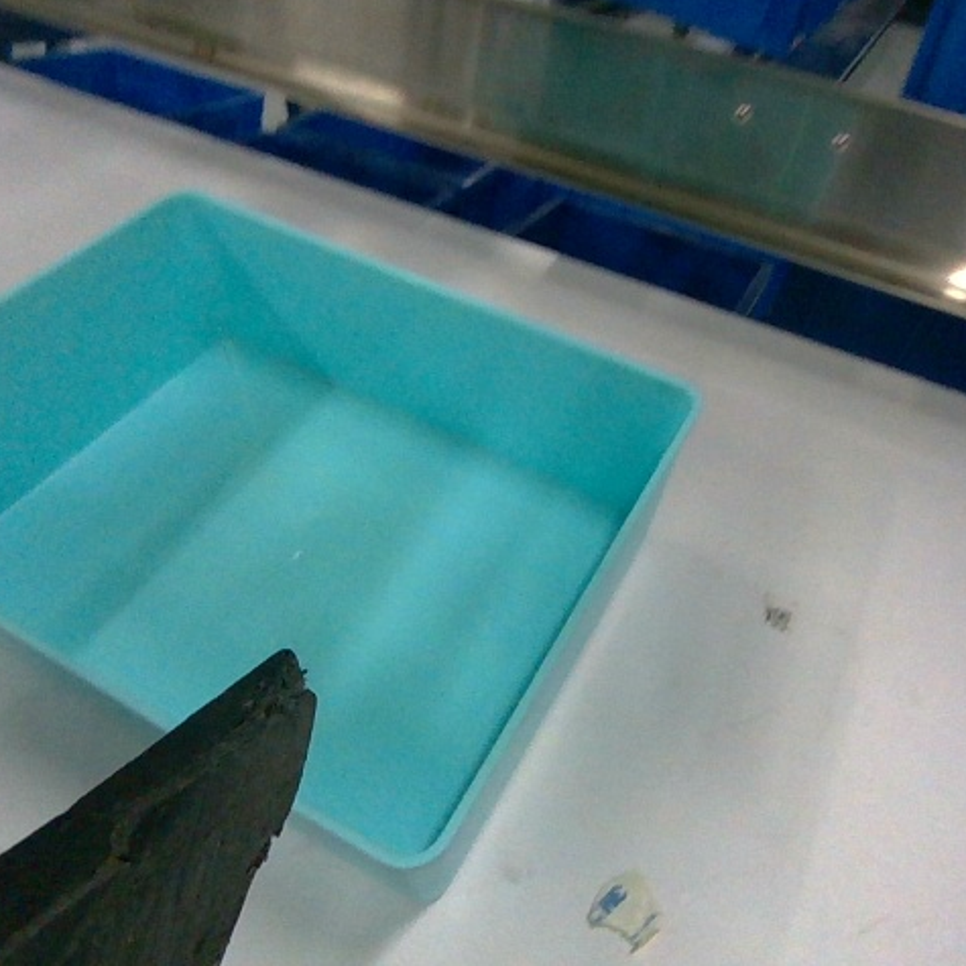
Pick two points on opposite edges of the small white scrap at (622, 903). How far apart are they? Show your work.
Real size: about 2.6 cm
Opposite edges: (601, 890), (658, 925)
Apparent size = sqrt((658 - 601)^2 + (925 - 890)^2) = 67 px
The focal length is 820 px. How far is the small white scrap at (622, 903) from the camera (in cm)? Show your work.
Depth = focal length * real size / apparent size = 820 * 2.6 / 67 = 31.8 cm
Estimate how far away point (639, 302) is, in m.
0.588
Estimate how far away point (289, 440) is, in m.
0.469
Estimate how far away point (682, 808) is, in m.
0.353
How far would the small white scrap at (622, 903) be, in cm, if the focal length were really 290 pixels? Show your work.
Depth = focal length * real size / apparent size = 290 * 2.6 / 67 = 11.3 cm
